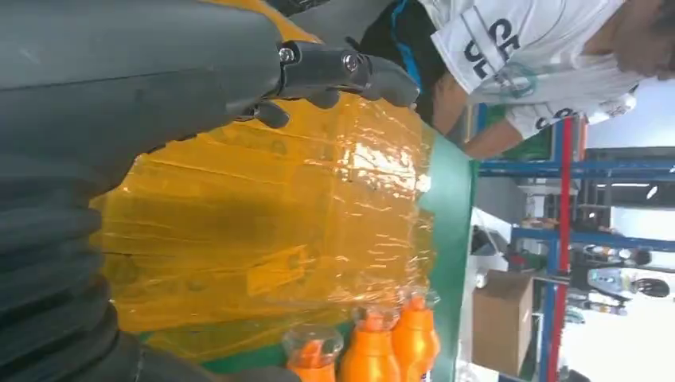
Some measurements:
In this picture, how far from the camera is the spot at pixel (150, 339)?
24.5 centimetres

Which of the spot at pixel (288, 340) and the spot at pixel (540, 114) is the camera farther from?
the spot at pixel (540, 114)

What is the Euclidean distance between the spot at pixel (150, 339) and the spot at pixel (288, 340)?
14.1 centimetres

